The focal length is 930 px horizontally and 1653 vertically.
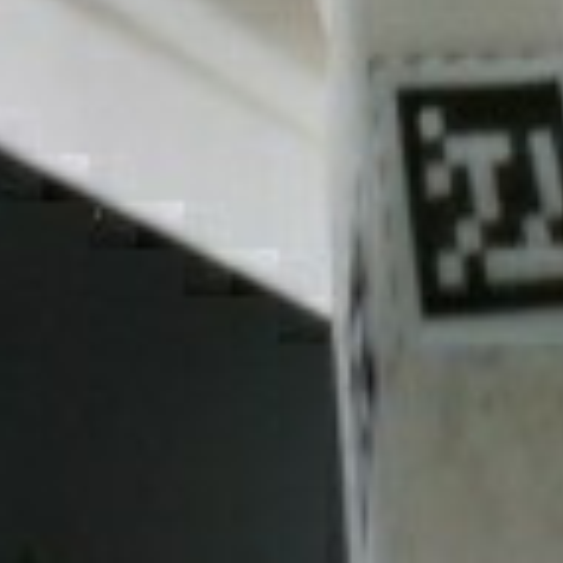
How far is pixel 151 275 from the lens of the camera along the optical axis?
21.2 cm

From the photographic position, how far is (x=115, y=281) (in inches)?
8.39

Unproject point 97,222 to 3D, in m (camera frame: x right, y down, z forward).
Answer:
(-0.039, -0.007, 0.207)

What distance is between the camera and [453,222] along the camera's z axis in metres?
0.100

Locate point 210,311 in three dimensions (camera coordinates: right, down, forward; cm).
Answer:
(-1.6, 0.4, 21.4)

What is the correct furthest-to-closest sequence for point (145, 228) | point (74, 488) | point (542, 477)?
point (74, 488) > point (145, 228) > point (542, 477)

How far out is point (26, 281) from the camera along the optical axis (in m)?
0.215

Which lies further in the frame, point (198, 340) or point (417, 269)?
point (198, 340)

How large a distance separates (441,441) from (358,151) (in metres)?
0.026

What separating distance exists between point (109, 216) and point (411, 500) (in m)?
0.131

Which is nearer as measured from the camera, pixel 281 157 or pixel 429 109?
pixel 429 109

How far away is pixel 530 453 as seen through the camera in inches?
3.44

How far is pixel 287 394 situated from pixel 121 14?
0.085 metres

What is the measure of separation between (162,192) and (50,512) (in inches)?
3.83

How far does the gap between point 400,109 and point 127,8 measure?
6.1cm

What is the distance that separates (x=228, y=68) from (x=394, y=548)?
0.080m

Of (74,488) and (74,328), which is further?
(74,488)

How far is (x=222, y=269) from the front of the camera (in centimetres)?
20.9

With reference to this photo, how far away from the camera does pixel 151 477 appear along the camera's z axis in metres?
0.238

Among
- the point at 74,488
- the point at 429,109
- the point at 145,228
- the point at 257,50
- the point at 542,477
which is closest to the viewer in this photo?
the point at 542,477

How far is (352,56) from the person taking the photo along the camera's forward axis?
113 millimetres

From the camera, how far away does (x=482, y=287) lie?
96 mm

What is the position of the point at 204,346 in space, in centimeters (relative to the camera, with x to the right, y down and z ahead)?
(-1.7, 0.8, 21.9)
